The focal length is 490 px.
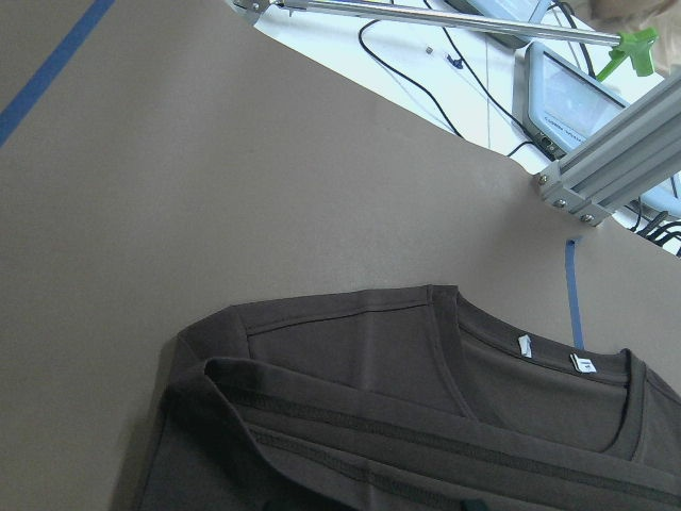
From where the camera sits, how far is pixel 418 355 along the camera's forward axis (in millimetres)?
303

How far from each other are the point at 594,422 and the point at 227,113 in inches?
12.94

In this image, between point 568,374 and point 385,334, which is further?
point 568,374

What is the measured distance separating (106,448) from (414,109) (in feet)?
1.677

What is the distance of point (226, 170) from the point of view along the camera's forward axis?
0.304 metres

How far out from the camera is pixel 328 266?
30.6 centimetres

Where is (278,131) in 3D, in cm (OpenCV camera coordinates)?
(-4.3, -8.7, 33.9)

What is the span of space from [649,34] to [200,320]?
885 millimetres

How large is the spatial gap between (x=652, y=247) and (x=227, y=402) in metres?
0.463

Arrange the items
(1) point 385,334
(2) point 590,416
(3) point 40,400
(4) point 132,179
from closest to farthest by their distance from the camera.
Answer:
(3) point 40,400, (4) point 132,179, (1) point 385,334, (2) point 590,416

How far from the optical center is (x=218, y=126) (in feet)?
1.042

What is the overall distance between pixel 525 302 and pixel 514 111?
432 millimetres

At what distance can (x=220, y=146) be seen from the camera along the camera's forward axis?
1.020 ft

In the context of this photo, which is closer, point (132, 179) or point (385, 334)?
point (132, 179)

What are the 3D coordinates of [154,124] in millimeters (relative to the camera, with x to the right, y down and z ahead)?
(-111, -80, 296)

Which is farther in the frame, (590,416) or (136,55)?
(590,416)

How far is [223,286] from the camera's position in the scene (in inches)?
10.55

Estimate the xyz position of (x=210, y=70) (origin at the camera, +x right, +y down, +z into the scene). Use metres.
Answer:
(-0.089, -0.127, 0.336)

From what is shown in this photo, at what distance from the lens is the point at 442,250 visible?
0.358m

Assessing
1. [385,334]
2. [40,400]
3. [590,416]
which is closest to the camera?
[40,400]

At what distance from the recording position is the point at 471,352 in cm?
32.3

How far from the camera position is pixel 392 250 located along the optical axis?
1.101ft

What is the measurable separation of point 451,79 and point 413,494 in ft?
1.857
